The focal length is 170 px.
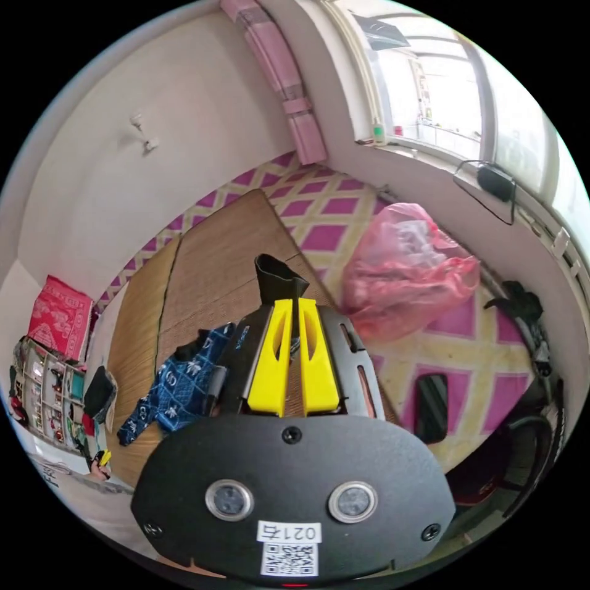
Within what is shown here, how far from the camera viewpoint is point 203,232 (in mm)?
1062

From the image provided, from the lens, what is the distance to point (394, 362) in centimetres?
33.7

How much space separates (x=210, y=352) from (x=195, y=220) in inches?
46.94

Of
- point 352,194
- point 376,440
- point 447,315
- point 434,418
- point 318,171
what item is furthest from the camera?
point 318,171

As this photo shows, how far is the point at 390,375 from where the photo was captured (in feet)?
1.064

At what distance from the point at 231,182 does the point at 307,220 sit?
843 millimetres

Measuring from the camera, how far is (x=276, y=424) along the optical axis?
4.5 centimetres

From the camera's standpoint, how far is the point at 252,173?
1.122m

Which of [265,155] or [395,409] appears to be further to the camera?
[265,155]

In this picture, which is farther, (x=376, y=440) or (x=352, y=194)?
(x=352, y=194)

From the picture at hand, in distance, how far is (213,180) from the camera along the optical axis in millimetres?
1074

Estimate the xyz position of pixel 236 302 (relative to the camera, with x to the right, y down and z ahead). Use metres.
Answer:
(-0.206, 0.024, 0.594)

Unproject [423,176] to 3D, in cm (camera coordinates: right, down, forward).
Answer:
(47.5, -44.9, 45.4)

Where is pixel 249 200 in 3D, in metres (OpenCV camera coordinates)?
(-0.321, -0.668, 1.108)

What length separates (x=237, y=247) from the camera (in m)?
0.790

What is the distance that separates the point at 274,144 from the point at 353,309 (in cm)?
134.0

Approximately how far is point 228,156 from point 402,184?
116.8 cm

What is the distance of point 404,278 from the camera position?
14.52 inches

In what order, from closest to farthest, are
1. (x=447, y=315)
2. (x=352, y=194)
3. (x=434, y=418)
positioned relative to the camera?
(x=434, y=418) < (x=447, y=315) < (x=352, y=194)

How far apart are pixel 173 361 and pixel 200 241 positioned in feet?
2.524

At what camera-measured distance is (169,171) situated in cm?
89.2

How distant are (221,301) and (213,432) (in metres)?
0.631

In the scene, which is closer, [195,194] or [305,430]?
[305,430]
